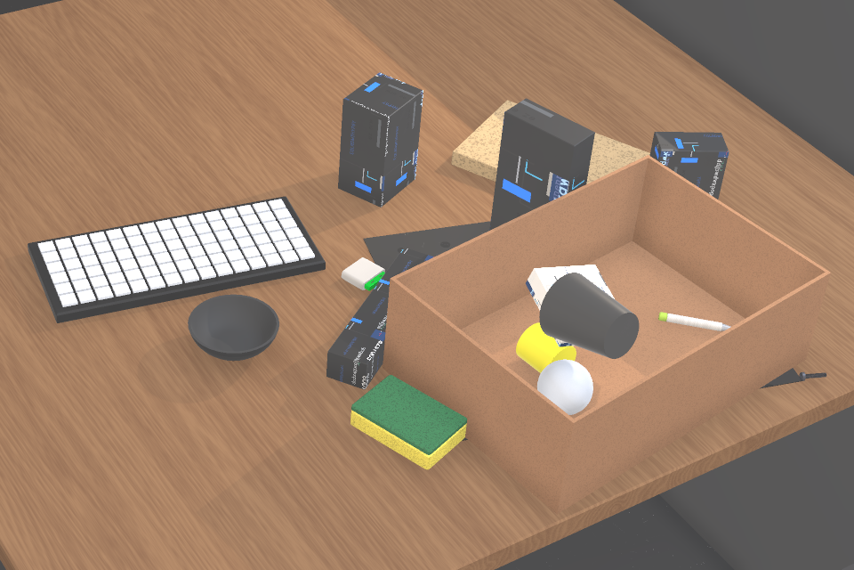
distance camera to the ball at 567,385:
170 centimetres
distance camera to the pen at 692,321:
186 centimetres
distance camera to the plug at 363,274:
188 centimetres
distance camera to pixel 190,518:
159 centimetres
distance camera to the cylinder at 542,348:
176 centimetres
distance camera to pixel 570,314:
167 centimetres
